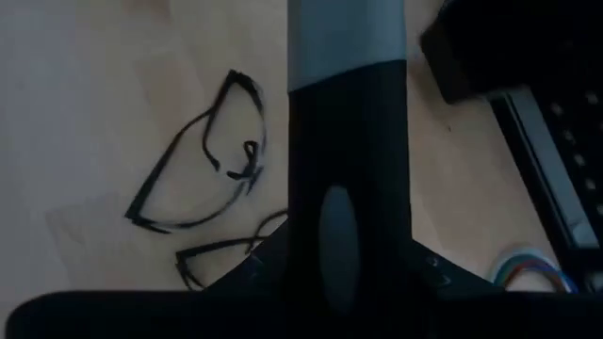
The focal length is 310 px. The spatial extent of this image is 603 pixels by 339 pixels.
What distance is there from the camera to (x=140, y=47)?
241mm

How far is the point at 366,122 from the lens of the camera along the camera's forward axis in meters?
0.060

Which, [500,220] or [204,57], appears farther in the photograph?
[500,220]

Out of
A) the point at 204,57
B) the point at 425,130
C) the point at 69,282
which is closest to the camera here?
the point at 69,282

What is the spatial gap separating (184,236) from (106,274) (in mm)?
54

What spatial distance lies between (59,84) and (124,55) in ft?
0.161

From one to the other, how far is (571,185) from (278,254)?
1.464 feet

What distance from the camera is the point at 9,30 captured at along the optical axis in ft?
0.690

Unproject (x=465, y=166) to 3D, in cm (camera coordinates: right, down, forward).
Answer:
(18.9, -0.6, 35.8)

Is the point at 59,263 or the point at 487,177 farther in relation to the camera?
the point at 487,177

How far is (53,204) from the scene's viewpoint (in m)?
0.202

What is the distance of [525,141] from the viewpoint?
38.2 centimetres

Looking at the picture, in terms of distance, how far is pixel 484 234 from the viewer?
1.149 feet

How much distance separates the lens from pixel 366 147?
0.060 meters

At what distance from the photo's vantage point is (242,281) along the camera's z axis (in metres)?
0.061

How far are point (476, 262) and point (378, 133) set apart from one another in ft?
1.131

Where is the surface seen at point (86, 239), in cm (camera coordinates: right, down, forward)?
(-14.7, 4.6, 20.5)
